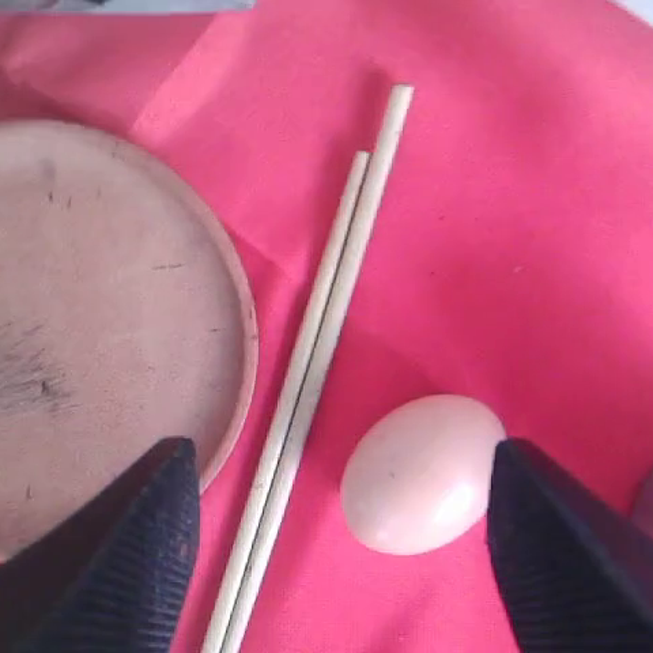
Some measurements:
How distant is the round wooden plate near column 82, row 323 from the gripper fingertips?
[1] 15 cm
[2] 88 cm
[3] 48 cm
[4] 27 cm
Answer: 1
